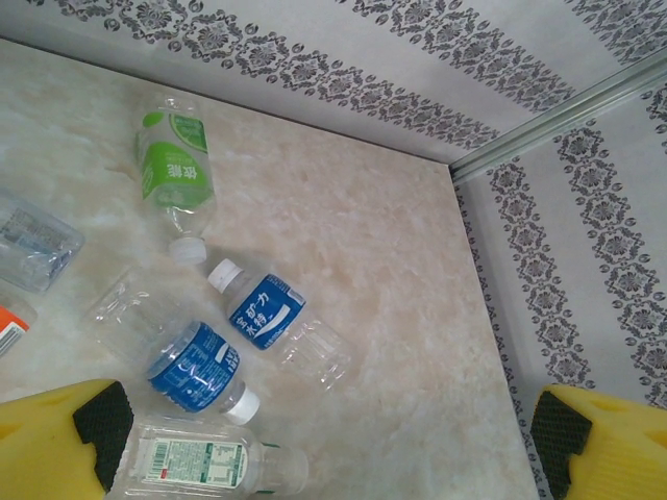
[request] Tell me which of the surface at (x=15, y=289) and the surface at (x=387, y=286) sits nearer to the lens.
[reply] The surface at (x=15, y=289).
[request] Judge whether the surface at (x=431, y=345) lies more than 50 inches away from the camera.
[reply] No.
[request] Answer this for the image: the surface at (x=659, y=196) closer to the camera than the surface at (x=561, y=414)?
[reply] No.
